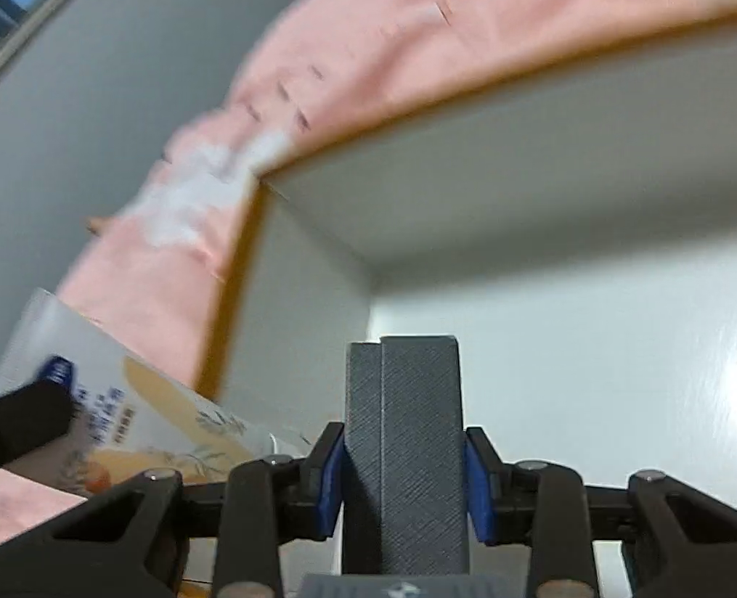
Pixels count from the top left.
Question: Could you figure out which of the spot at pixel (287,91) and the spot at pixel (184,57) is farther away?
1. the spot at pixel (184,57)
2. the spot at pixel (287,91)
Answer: 1

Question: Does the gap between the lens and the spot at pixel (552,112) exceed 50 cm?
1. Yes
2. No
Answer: 2

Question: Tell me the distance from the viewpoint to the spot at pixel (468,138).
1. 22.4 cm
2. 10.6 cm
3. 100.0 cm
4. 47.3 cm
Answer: 1

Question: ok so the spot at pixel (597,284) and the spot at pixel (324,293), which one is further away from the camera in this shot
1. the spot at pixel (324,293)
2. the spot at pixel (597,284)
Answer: 1

